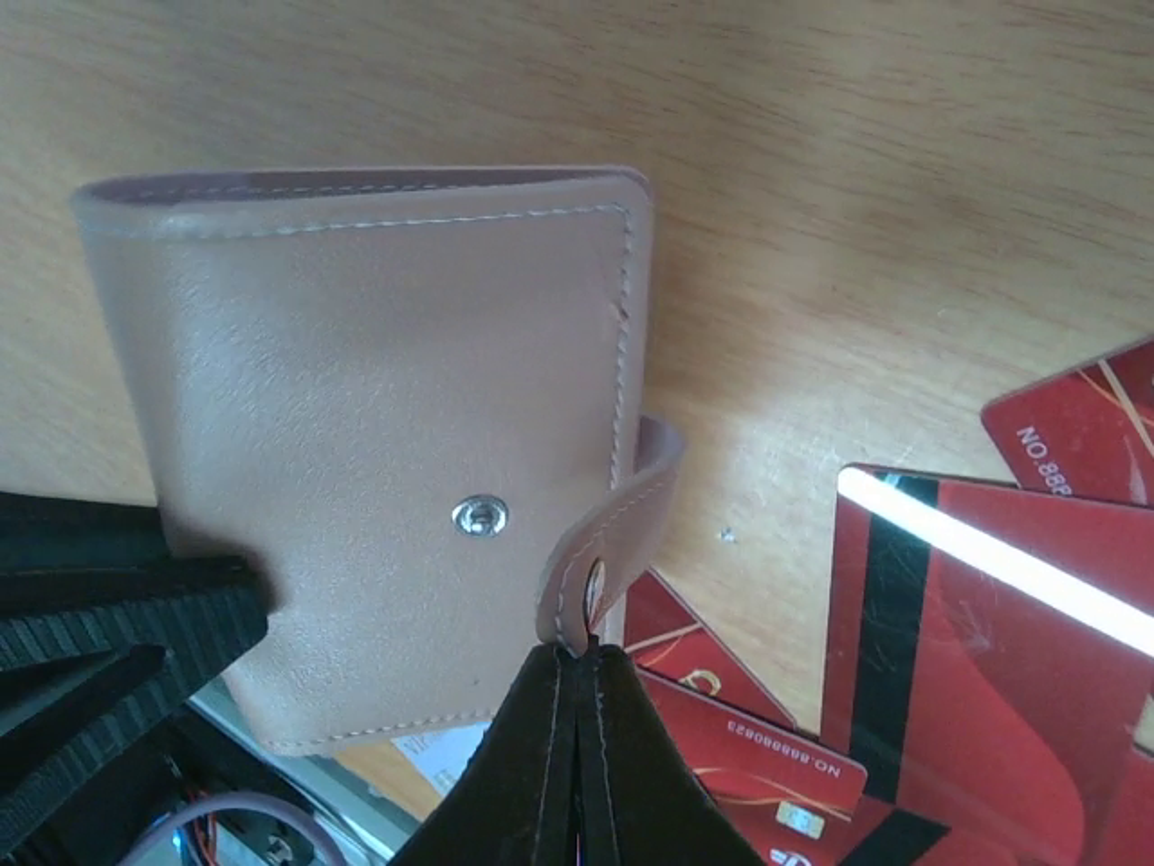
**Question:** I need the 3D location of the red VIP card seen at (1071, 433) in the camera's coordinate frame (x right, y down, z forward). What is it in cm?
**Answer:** (8.0, 0.1, 11.3)

